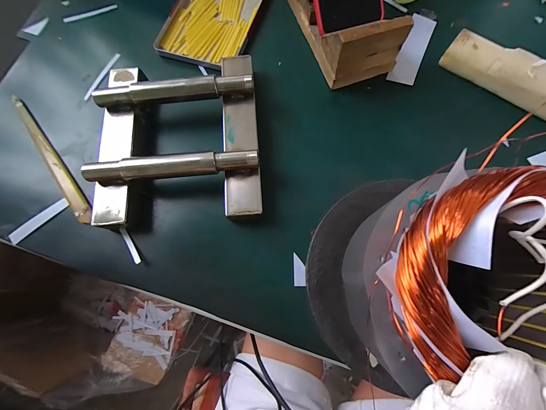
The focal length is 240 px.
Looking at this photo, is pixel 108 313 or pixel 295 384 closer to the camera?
pixel 295 384

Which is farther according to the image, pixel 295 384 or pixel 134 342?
pixel 134 342

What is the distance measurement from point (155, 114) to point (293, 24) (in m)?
0.23

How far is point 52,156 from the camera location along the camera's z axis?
0.31 metres

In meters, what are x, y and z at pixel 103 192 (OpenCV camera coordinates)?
(-0.182, -0.013, 0.263)

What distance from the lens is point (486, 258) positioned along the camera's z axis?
0.370 ft

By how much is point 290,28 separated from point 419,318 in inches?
14.97

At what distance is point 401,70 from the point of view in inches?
12.09

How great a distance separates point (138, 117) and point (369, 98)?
28.6 centimetres

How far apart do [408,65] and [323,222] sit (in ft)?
0.77

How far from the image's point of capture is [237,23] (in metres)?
0.34

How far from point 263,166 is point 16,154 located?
1.217ft

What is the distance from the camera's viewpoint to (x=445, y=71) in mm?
304

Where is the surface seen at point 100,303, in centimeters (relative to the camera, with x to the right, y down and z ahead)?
(-57.1, 32.5, 80.8)

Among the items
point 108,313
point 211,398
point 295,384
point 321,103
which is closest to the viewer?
point 321,103

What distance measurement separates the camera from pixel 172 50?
0.34m

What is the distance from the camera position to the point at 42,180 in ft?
1.31

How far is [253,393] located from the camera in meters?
0.38

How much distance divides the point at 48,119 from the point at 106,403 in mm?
959

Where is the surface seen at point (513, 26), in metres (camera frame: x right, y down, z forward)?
(0.318, -0.237, 0.323)

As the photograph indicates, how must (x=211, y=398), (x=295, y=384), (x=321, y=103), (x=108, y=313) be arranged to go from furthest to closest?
1. (x=108, y=313)
2. (x=211, y=398)
3. (x=295, y=384)
4. (x=321, y=103)

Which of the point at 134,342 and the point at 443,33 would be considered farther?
the point at 134,342

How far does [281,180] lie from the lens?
276mm
